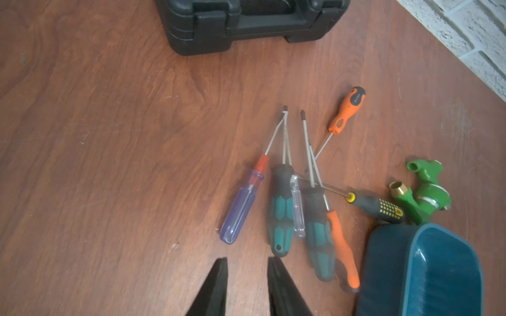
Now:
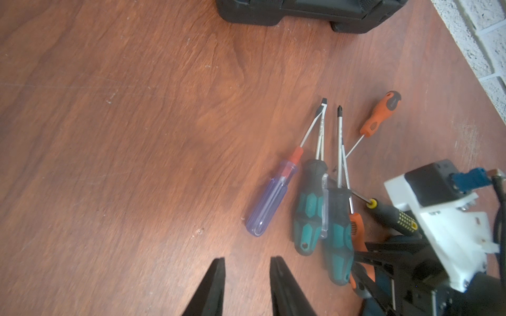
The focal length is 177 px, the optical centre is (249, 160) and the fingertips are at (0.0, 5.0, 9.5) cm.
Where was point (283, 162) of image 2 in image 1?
[250, 171]
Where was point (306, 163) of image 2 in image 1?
[273, 168]
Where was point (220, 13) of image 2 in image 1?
[175, 49]
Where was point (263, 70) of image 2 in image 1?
[222, 91]
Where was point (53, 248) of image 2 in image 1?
[42, 275]
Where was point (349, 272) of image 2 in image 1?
[333, 268]
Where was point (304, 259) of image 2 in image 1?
[285, 260]
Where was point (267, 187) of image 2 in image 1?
[237, 197]
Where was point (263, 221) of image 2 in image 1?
[235, 229]
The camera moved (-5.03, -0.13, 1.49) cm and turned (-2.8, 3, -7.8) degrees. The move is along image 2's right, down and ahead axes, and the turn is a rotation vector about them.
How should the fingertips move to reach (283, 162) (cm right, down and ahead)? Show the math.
In image 1: (250, 171)
Lens distortion: small
With the camera's turn undone = (250, 171) rotated by (2.8, -3, 7.8) degrees = (240, 162)
Shift in x = 240 - 283 = -43 px
Pixels from centre = 240 - 249 = -9 px
Depth = (focal length * move right - pixels from centre * move ahead) / shift = (177 * (-5.03) - (-9) * 1.49) / (-43) = (-890.31 - (-13.41)) / (-43) = -876.9 / (-43) = 20.4 cm
Right of the camera = (x - centre x) * depth / focal length = (283 - 249) * 20.4 / 177 = 3.9 cm
Down from the camera = (y - centre y) * depth / focal length = (162 - 160) * 20.4 / 177 = 0.2 cm
Offset = (right, down, depth) - fingertips = (3.9, 0.2, 20.4) - (0.0, 5.0, 9.5) = (3.9, -4.8, 10.9) cm
Between the fingers? no
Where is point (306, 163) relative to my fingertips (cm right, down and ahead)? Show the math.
In image 1: (273, 168)
Lens distortion: small
With the camera's turn undone = (273, 168) rotated by (2.8, -3, 7.8) degrees = (263, 162)
Shift in x = 263 - 306 = -43 px
Pixels from centre = 263 - 249 = 14 px
Depth = (focal length * move right - pixels from centre * move ahead) / shift = (177 * (-5.03) - 14 * 1.49) / (-43) = (-890.31 - 20.86) / (-43) = -911.17 / (-43) = 21.2 cm
Right of the camera = (x - centre x) * depth / focal length = (306 - 249) * 21.2 / 177 = 6.8 cm
Down from the camera = (y - centre y) * depth / focal length = (163 - 160) * 21.2 / 177 = 0.4 cm
Offset = (right, down, depth) - fingertips = (6.8, 0.4, 21.2) - (0.0, 5.0, 9.5) = (6.8, -4.6, 11.7) cm
Between the fingers? no
